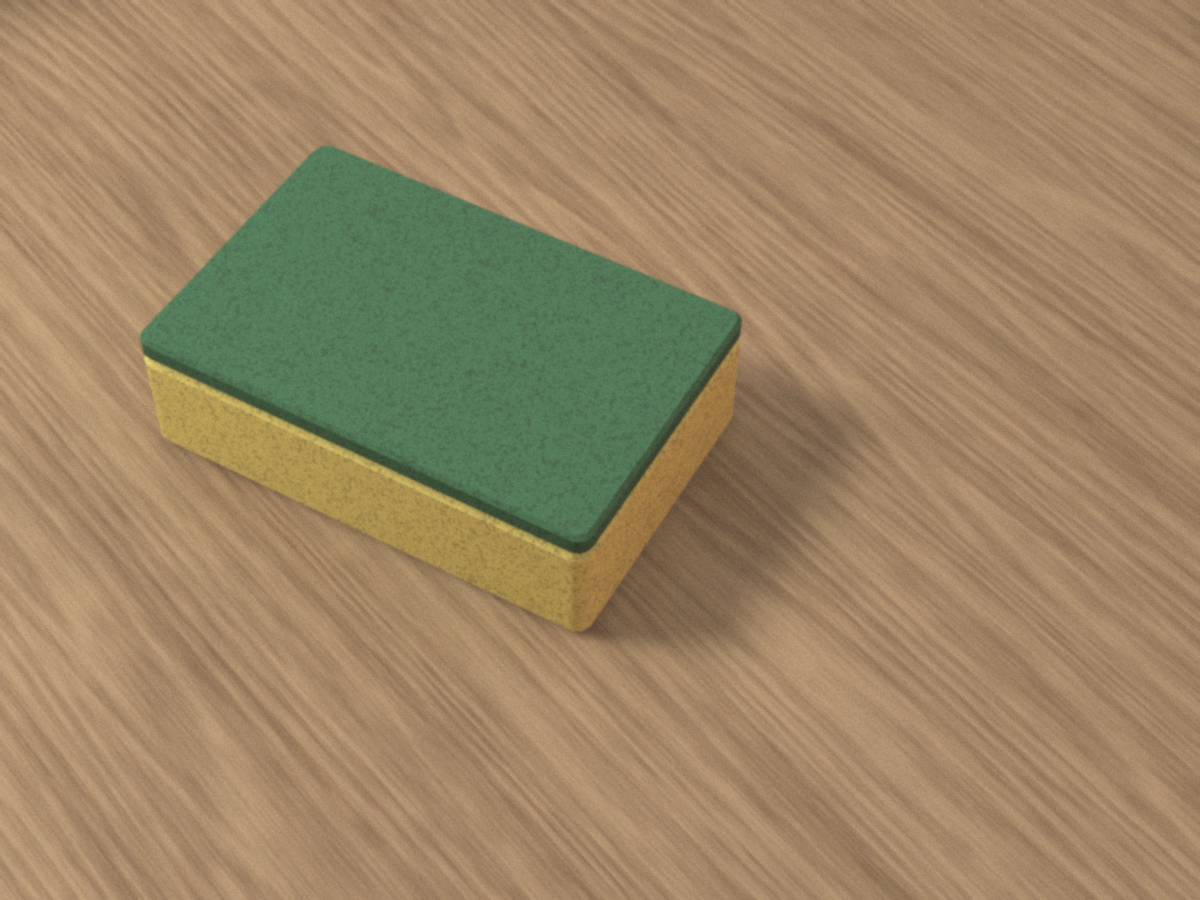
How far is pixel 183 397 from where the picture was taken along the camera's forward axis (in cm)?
46.1

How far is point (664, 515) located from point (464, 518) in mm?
52

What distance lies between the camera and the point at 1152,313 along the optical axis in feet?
1.680

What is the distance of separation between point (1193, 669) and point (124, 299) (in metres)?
0.267

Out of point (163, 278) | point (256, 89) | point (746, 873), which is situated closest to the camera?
point (746, 873)

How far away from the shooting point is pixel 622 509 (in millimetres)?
436

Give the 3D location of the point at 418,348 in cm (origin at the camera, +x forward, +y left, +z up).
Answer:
(45.3, 4.0, 2.2)

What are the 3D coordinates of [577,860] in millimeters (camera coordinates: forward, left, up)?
(414, 5, -82)

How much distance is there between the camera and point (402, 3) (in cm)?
58.3

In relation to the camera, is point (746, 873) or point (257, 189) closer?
point (746, 873)

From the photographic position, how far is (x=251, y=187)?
53.5 centimetres

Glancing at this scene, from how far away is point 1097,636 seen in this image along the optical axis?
45.1 cm

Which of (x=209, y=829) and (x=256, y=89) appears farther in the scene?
(x=256, y=89)

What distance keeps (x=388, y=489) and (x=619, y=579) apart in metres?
0.054

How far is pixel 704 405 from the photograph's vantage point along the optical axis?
0.460 metres

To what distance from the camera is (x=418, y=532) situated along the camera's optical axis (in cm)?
45.1

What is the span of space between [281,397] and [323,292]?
0.032m
